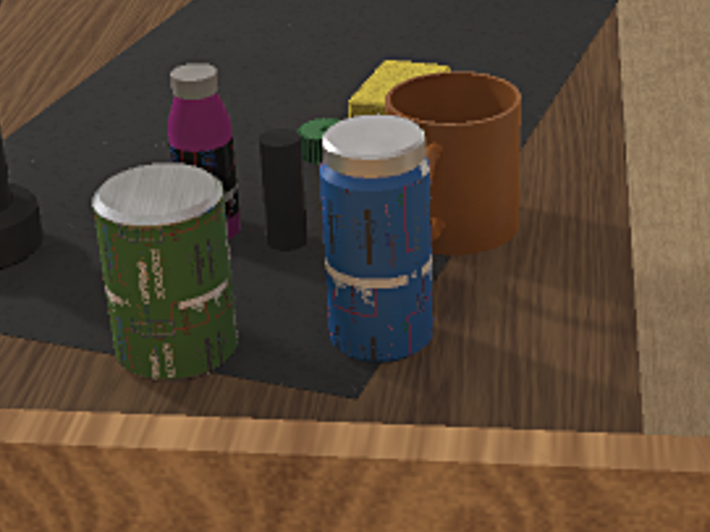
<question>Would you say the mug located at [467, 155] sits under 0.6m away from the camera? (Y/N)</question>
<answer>N</answer>
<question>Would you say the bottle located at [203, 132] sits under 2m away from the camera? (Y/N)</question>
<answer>Y</answer>
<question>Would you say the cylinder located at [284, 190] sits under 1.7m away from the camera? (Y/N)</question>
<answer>Y</answer>
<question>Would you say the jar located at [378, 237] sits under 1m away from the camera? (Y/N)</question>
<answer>Y</answer>
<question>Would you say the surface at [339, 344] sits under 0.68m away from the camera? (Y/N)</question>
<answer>N</answer>
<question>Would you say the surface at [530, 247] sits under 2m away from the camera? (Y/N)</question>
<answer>Y</answer>
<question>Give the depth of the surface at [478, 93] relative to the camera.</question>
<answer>Approximately 1.012m</answer>
